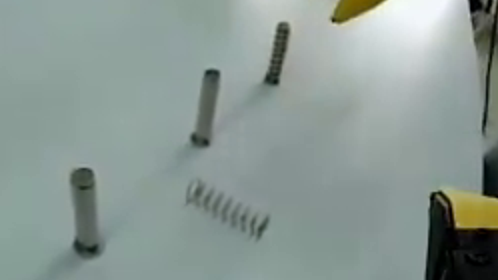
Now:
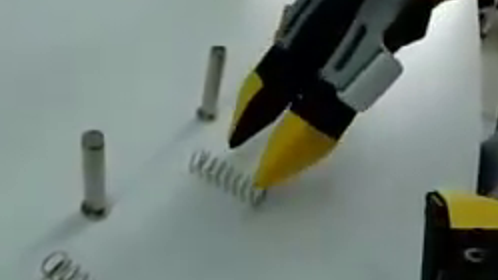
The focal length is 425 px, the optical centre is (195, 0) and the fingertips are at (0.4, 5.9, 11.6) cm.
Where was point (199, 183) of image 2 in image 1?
[196, 213]
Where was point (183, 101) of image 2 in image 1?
[175, 126]
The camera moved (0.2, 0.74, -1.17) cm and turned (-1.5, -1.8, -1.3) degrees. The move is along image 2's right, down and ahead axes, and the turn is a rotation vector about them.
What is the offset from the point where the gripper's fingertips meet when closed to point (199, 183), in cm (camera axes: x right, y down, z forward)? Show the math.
Same point in image 1: (196, 213)
Lens distortion: too large to triangulate
Depth by eye ≈ 24.6 cm
Right of the camera ≈ 0.2 cm
Down from the camera ≈ 11.3 cm
From the fingertips = (right, down, depth) - fingertips = (0.2, 11.3, 24.6) - (0.4, 5.9, 11.6) = (-0.2, 5.4, 13.0) cm
Between the fingers? no
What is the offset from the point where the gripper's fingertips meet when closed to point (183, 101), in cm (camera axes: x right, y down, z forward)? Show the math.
Same point in image 1: (175, 126)
Lens distortion: too large to triangulate
Depth by eye ≈ 32.5 cm
Right of the camera ≈ -0.9 cm
Down from the camera ≈ 7.9 cm
From the fingertips = (right, down, depth) - fingertips = (-0.9, 7.9, 32.5) - (0.4, 5.9, 11.6) = (-1.3, 2.0, 20.9) cm
Between the fingers? no
